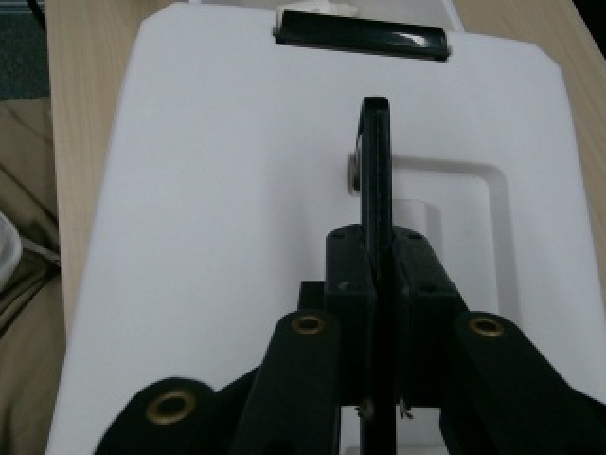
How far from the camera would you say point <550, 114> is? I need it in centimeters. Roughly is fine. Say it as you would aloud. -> sixteen centimetres
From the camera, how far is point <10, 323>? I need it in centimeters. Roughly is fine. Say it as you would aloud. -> thirty-nine centimetres
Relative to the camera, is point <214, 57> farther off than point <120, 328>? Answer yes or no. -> yes
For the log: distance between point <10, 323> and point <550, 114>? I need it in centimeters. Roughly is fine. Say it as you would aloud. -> forty-five centimetres
